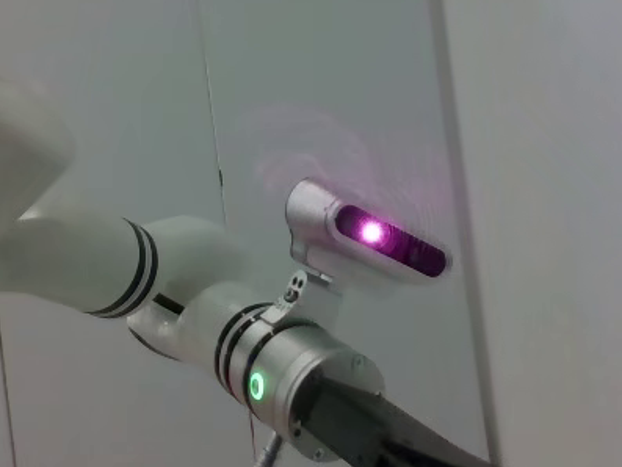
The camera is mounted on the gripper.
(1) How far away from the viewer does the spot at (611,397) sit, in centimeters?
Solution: 101.0 cm.
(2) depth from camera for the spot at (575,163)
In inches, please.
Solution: 39.9 in.
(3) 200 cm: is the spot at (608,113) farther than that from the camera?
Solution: No.
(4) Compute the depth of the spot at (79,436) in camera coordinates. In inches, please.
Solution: 59.9 in.
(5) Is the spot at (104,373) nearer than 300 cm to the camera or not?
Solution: Yes.
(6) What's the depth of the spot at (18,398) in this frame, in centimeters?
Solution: 151.7 cm.
